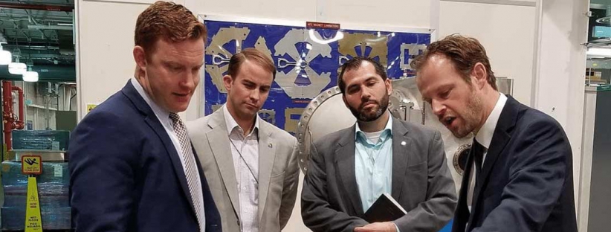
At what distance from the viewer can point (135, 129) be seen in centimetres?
93

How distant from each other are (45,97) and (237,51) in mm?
14842

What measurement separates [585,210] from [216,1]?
3.38 m

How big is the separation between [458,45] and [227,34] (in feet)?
5.89

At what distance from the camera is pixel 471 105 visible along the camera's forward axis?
3.83ft

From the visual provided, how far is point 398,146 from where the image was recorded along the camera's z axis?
61.6 inches

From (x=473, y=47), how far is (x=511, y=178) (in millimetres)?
393

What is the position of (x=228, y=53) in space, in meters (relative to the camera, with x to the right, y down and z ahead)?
(-0.50, -0.40, 2.71)

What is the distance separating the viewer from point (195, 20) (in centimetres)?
103

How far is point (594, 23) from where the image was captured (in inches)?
180

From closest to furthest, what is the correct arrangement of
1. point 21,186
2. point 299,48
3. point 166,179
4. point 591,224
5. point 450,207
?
point 166,179 < point 450,207 < point 299,48 < point 21,186 < point 591,224

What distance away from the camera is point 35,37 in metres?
8.47

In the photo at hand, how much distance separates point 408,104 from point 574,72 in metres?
1.86

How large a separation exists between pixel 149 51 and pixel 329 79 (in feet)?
6.48

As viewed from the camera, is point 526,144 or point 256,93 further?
point 256,93

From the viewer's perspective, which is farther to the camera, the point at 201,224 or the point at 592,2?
the point at 592,2

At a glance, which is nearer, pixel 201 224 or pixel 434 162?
pixel 201 224

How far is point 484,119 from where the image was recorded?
1168mm

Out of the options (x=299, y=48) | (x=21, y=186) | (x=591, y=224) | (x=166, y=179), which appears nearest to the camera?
(x=166, y=179)

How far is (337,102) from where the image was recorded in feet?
6.85

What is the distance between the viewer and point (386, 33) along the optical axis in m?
2.93

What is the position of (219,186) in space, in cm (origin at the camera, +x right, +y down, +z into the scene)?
(-32, 26, 155)

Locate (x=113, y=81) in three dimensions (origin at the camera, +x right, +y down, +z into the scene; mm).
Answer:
(-1171, -211, 2565)
